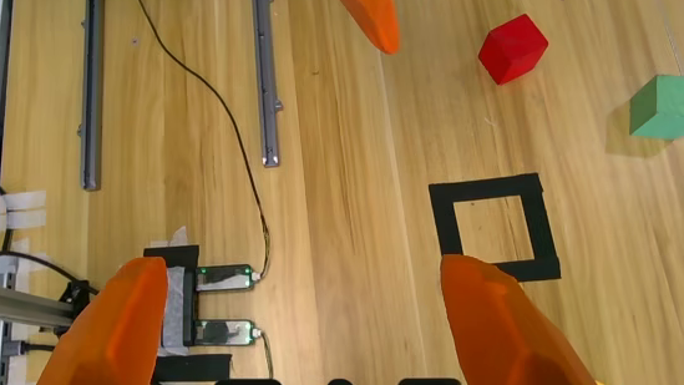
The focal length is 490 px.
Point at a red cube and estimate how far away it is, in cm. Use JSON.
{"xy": [513, 47], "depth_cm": 44.9}
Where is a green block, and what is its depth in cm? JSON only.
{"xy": [657, 105], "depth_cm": 42.1}
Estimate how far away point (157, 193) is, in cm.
49.6
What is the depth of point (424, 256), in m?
0.45
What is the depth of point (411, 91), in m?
0.49
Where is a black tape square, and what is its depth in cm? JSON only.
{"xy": [543, 267], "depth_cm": 43.7}
